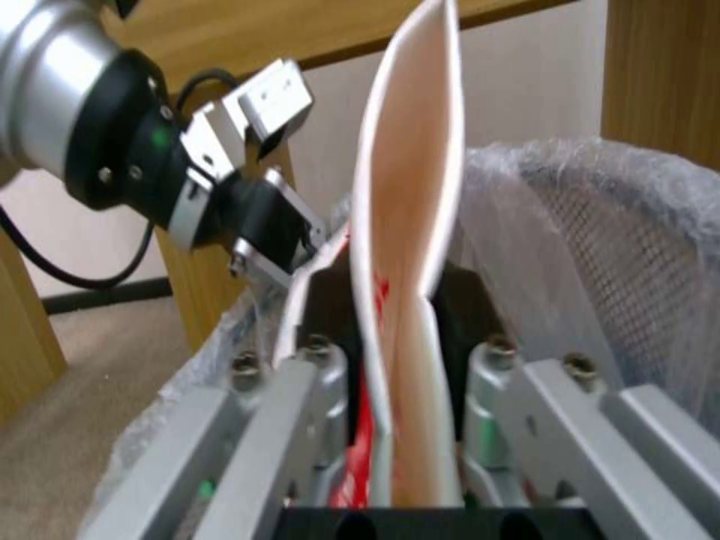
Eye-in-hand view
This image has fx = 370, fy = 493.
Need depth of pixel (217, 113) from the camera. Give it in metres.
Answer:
Estimated at 0.177 metres.
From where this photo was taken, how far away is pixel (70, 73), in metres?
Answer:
Roughly 0.152 metres.
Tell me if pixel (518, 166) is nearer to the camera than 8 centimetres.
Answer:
nope
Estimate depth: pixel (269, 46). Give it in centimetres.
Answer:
Its depth is about 26.8 centimetres.
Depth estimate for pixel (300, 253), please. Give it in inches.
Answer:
That's 7.2 inches.
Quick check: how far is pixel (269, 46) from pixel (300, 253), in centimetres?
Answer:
Just about 15.0 centimetres.
